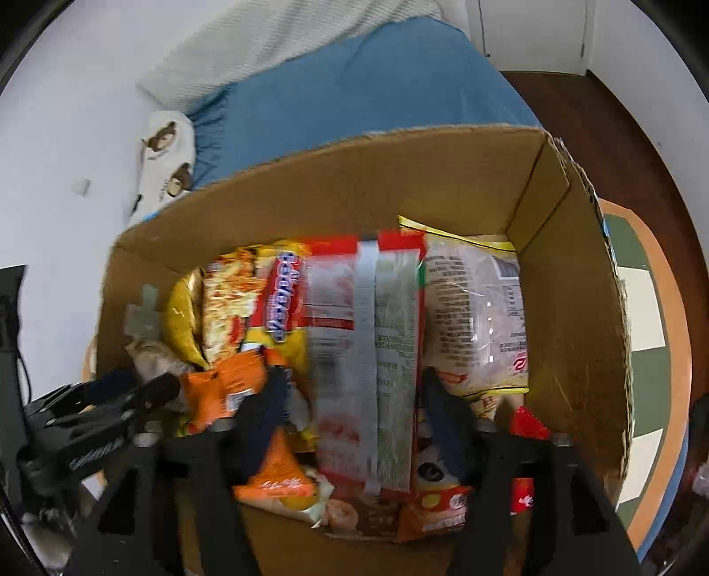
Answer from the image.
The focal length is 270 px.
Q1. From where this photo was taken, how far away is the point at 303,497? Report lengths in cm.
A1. 15.2 cm

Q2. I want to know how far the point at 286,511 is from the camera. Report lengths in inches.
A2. 6.9 in

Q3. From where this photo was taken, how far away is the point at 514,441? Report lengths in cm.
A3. 6.4 cm

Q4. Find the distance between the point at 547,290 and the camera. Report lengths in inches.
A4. 5.2 in

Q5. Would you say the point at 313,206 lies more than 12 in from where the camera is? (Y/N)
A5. N

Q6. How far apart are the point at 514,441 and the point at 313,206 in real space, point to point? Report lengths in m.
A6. 0.150 m

